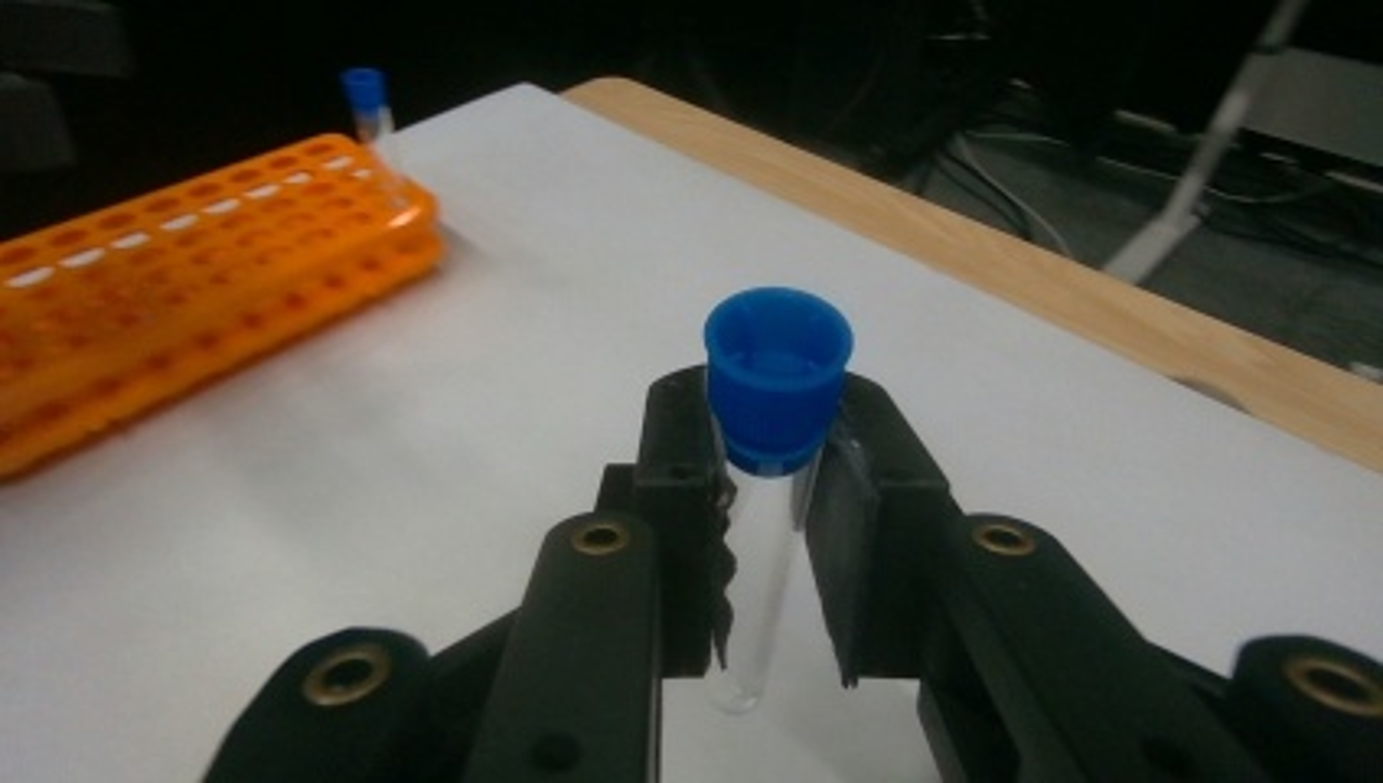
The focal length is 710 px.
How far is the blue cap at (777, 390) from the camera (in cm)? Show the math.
Physical span ≈ 2.0 cm
Endpoints: (777, 288), (777, 474)
Span in the image = 474 − 288 = 186 px
Depth = focal length × physical span ÷ span in the image = 710 × 2.0 ÷ 186 = 7.6 cm
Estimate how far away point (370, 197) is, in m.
0.392
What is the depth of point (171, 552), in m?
0.289
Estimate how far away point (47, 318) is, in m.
0.323
